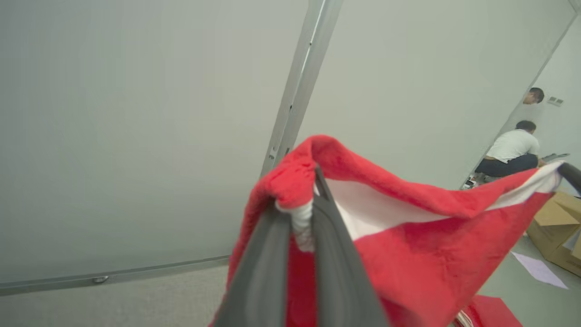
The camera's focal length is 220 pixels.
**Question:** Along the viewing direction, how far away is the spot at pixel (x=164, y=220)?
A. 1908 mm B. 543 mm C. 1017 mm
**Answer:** B.

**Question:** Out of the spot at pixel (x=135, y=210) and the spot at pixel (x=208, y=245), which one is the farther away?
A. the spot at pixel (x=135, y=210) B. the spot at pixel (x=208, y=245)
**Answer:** B.

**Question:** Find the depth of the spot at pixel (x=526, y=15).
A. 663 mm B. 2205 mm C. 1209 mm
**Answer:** A.

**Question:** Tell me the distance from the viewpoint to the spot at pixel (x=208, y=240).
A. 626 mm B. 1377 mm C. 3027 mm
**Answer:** A.

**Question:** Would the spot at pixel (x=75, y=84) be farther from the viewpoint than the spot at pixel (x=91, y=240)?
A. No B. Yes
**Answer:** A.

